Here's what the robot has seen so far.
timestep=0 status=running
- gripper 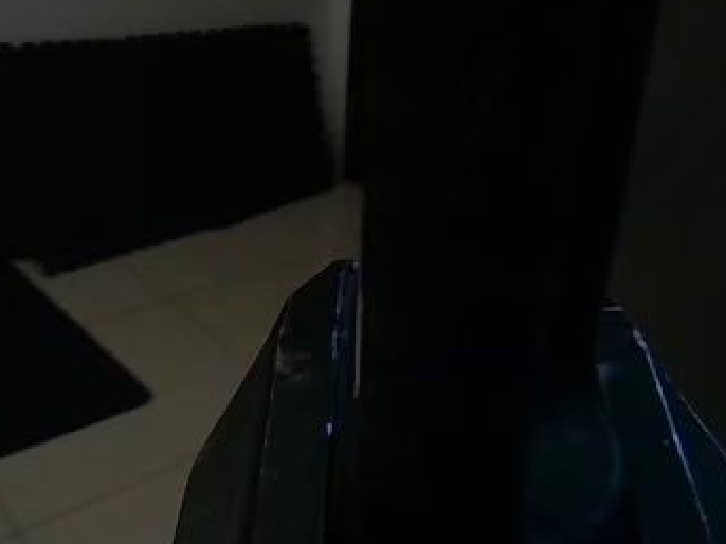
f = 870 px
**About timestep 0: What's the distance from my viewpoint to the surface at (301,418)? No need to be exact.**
7cm

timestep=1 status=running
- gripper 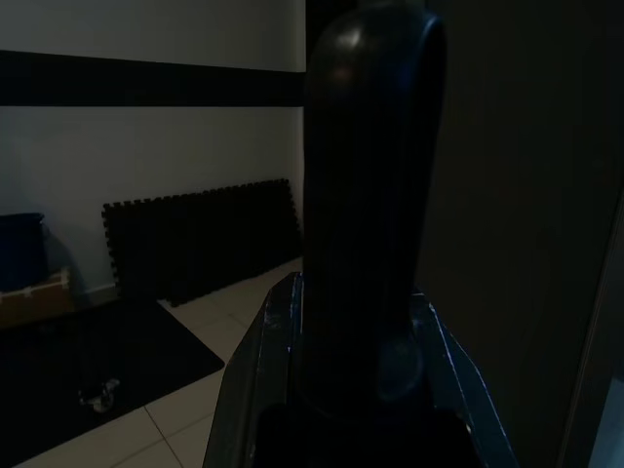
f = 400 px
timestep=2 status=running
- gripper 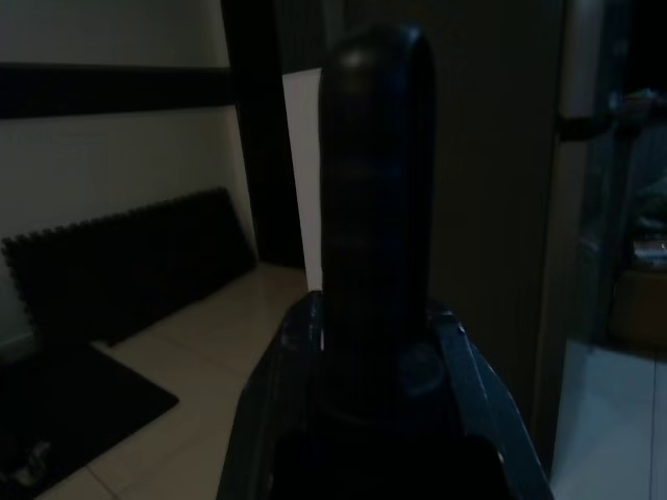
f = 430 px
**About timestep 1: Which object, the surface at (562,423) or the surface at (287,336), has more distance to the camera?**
the surface at (562,423)

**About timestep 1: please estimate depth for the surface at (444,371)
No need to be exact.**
7cm

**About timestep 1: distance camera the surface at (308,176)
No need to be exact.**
7cm

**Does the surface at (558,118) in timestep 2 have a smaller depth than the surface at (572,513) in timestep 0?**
no

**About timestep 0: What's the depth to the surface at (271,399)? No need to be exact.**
8cm

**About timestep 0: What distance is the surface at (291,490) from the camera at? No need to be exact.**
7cm

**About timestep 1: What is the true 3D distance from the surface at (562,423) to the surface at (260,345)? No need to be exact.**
100cm

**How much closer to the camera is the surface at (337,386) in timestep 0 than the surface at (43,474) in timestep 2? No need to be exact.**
97cm

